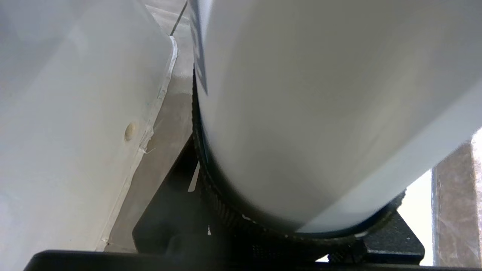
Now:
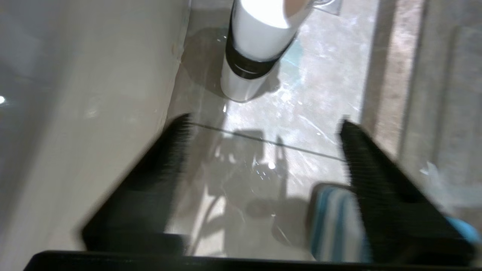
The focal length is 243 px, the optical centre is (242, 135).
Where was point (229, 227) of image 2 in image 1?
out of view
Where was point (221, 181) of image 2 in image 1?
out of view
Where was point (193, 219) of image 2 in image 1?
out of view
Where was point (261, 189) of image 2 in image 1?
out of view
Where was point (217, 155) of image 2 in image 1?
out of view
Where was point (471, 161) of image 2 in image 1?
out of view
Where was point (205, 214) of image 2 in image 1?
out of view
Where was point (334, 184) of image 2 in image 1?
out of view
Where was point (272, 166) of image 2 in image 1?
out of view
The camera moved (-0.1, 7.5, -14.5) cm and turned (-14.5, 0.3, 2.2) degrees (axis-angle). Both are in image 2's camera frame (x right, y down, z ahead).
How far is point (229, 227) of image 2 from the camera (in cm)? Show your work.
In image 1: out of view, so can't triangulate
Depth by eye ≈ 37.7 cm
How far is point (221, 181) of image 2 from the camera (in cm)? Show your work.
In image 1: out of view, so can't triangulate
Depth by eye ≈ 37.9 cm
